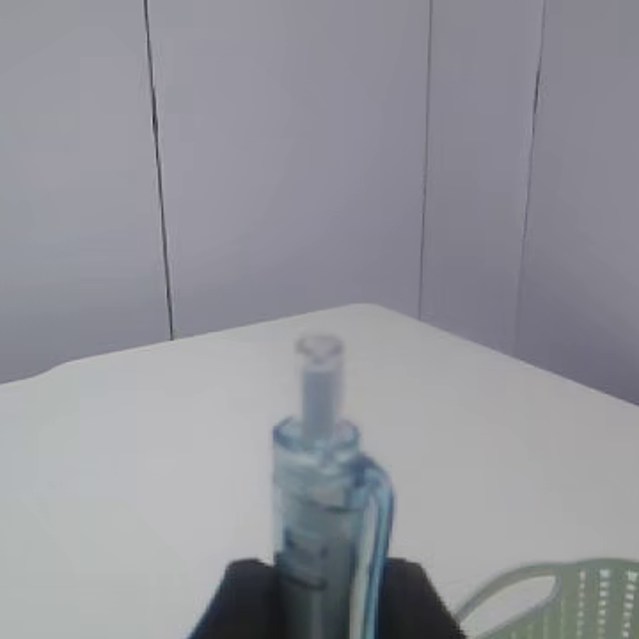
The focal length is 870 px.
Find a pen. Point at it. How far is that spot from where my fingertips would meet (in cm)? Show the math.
Where the fingertips would meet: at (324, 628), depth ≈ 12.0 cm
Pen: at (332, 492), depth ≈ 10.4 cm
Forward = object depth - fingertip depth = 10.4 - 12.0 = -1.6 cm
Right of the fingertips ≈ 0.1 cm
Down from the fingertips ≈ -2.1 cm
Total distance = sqrt(forward^2 + right^2 + down^2) = sqrt((-1.6)^2 + 0.1^2 + (-2.1)^2) = 2.6 cm
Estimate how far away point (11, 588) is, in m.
0.546
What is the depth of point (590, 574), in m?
0.408
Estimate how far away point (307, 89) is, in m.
1.073
